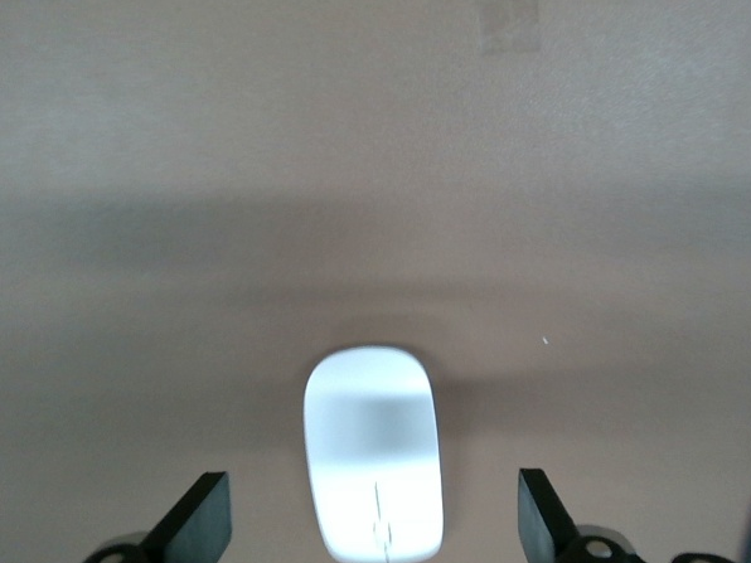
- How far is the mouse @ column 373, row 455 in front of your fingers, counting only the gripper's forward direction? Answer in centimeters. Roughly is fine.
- about 6 cm
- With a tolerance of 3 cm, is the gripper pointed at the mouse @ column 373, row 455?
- yep
